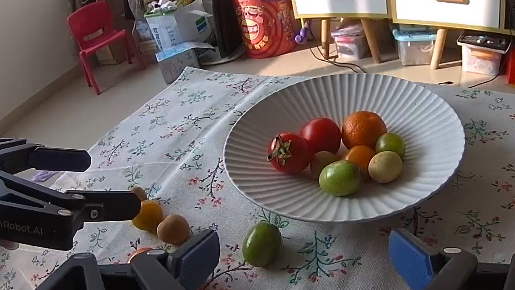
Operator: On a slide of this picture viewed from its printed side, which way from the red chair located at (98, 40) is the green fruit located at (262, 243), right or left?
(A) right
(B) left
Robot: A
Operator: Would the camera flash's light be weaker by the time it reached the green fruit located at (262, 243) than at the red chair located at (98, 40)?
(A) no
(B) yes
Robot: A
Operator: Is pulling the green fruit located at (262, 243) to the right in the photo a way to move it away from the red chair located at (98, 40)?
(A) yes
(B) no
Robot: A
